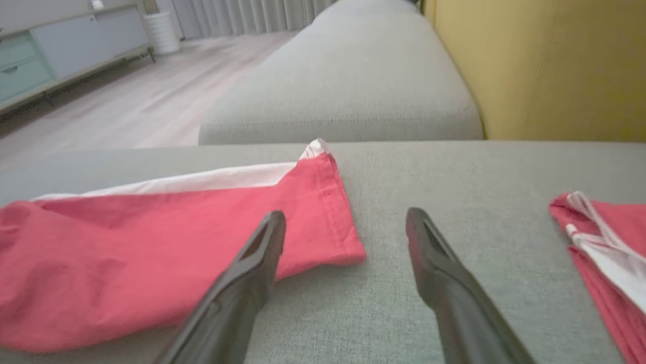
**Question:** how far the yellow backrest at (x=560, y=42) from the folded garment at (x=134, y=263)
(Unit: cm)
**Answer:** approx. 52.1 cm

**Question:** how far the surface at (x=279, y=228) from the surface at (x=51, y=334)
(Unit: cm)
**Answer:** approx. 17.5 cm

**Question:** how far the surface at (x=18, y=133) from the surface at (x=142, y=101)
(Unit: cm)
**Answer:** approx. 70.3 cm

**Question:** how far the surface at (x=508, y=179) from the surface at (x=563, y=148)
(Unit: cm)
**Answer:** approx. 11.9 cm

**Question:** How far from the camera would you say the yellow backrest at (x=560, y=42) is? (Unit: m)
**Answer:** approx. 0.366 m

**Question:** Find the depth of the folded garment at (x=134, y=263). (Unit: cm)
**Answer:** approx. 21.7 cm

